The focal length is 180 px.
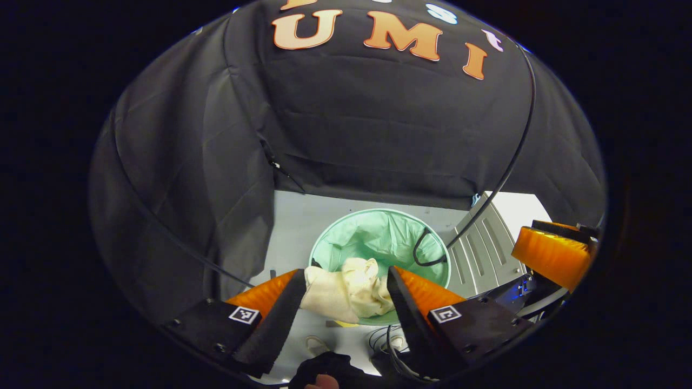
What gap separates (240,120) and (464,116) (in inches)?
41.22

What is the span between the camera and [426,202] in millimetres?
975

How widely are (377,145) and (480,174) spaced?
0.629 meters

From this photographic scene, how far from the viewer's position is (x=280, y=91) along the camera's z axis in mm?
596

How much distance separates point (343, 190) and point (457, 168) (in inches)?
26.60

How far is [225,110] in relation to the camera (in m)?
0.532

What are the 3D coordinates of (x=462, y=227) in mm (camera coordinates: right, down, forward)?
(437, 126, 531)

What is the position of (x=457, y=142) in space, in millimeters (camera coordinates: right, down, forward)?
(550, -307, 679)

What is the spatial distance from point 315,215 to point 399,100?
0.820m

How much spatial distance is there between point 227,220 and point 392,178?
33.57 inches

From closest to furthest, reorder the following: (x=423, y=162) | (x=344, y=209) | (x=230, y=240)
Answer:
(x=230, y=240) → (x=423, y=162) → (x=344, y=209)

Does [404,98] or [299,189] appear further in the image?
[299,189]

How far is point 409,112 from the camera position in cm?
62.2

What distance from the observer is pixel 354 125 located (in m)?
0.701

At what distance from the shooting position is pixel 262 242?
33.70 inches

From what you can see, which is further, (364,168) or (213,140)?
(364,168)

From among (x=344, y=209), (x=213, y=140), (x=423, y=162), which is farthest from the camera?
(x=344, y=209)

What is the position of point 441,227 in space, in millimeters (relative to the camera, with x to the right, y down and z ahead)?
(563, 199, 891)

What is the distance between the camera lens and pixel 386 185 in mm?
944

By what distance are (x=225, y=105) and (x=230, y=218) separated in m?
0.585

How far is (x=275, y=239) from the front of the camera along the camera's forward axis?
0.921 m

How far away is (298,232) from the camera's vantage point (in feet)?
3.098

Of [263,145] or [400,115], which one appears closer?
[400,115]
